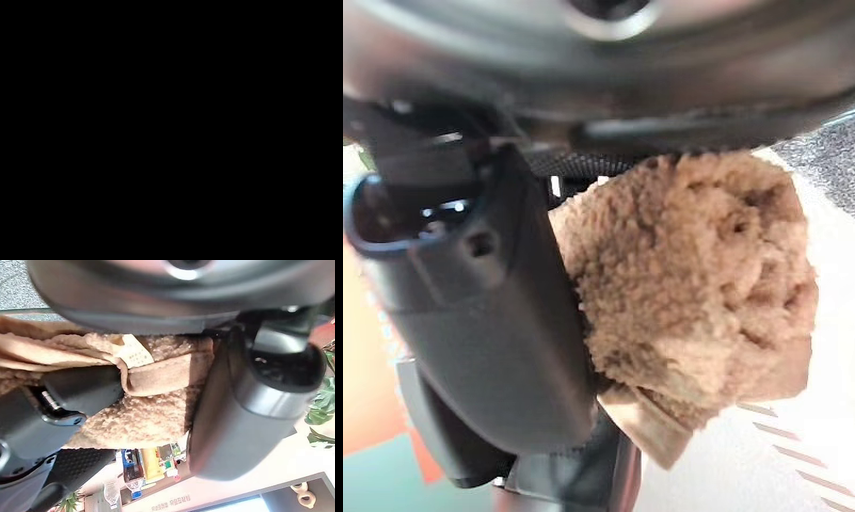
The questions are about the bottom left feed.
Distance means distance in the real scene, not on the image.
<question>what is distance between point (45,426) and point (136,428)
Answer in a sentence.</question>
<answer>I get 4.4 cm.</answer>
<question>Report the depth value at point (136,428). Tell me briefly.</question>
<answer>Somewhere near 10.0 cm.</answer>
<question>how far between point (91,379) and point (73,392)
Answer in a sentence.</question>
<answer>I get 1.1 cm.</answer>
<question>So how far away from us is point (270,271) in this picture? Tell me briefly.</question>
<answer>Estimated at 4.2 cm.</answer>
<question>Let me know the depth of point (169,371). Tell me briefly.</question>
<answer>Approximately 8.5 cm.</answer>
